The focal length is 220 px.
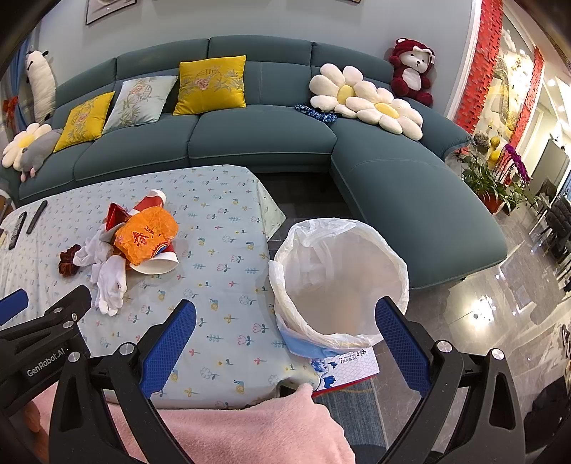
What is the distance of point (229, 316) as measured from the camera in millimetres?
323

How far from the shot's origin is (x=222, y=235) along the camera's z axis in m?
0.431

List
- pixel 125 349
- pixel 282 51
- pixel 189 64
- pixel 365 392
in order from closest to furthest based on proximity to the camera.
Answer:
pixel 125 349
pixel 365 392
pixel 189 64
pixel 282 51

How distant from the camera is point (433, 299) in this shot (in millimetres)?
881

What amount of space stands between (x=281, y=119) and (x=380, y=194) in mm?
640

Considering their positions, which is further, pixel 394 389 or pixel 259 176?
pixel 259 176

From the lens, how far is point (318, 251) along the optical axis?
45.5cm

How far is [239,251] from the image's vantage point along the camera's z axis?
0.408 m

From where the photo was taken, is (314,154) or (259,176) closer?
(314,154)

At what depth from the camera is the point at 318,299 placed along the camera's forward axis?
20.83 inches

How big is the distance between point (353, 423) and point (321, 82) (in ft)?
5.756

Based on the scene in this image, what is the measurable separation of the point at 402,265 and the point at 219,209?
405 millimetres

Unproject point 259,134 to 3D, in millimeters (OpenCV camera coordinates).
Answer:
(-123, -475, 917)

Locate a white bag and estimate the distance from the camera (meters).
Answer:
(339, 278), 0.531 meters

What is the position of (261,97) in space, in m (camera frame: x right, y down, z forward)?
(-0.161, -0.895, 1.181)

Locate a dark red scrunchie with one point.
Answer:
(70,262)

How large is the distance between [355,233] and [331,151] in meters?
0.704

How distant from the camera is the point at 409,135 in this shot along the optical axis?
109.0 cm

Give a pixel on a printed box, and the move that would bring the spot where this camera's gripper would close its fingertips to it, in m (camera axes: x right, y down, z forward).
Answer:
[343, 368], offset (0.144, 0.294, 0.360)

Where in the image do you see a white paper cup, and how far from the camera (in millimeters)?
(157, 266), 351 millimeters

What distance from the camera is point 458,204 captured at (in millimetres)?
690
